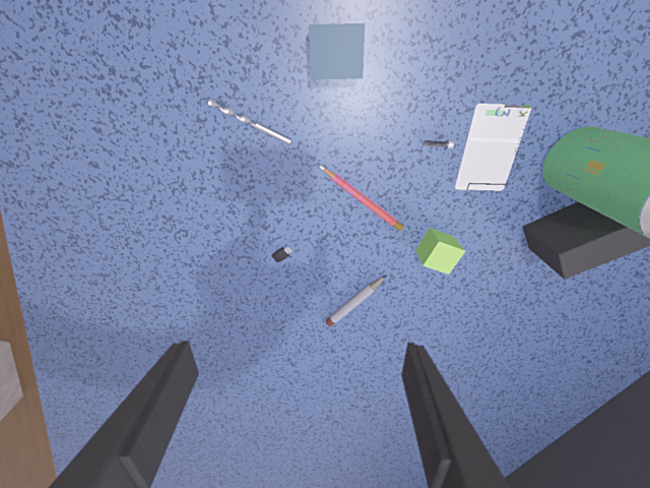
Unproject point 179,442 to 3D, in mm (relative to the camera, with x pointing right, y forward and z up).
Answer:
(-287, 592, -391)

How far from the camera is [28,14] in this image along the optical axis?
0.253 meters

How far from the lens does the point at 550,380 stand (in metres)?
0.503

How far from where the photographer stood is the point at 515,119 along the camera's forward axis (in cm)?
29.6

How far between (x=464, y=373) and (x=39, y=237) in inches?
24.62

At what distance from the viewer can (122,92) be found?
0.927 feet

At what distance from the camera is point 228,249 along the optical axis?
370 mm

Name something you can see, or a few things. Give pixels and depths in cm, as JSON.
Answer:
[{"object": "block", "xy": [336, 51], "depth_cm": 24.1}, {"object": "pencil", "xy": [364, 199], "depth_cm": 33.0}, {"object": "plug", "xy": [281, 254], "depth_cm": 36.6}, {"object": "marker", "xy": [353, 302], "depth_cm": 39.9}, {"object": "bolt", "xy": [445, 144], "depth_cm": 30.2}, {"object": "cube", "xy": [439, 251], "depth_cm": 33.4}]

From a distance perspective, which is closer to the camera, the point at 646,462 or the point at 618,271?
the point at 618,271

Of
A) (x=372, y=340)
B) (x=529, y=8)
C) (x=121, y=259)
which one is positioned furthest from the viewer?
(x=372, y=340)

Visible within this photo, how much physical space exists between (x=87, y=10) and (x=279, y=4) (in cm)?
16.1

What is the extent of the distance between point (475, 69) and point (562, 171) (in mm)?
128

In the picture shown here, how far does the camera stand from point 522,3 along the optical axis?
0.825 feet

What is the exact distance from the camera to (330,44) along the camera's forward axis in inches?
9.38

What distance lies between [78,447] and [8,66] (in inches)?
26.96

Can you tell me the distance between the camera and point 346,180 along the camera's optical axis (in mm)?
327

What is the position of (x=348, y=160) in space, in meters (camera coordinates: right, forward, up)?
(0.025, 0.316, 0.088)

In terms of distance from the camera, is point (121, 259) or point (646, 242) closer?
point (646, 242)
